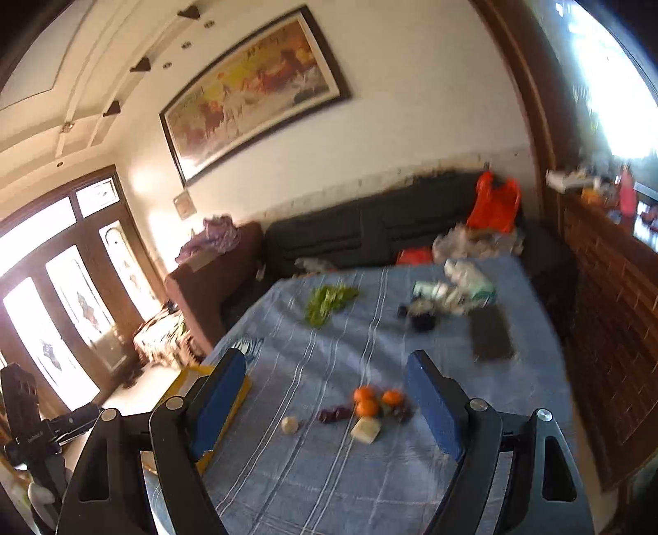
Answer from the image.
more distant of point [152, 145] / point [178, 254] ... Point [152, 145]
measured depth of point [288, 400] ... 1.6 ft
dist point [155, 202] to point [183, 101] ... 4.5 ft
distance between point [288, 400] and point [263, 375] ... 0.4 ft
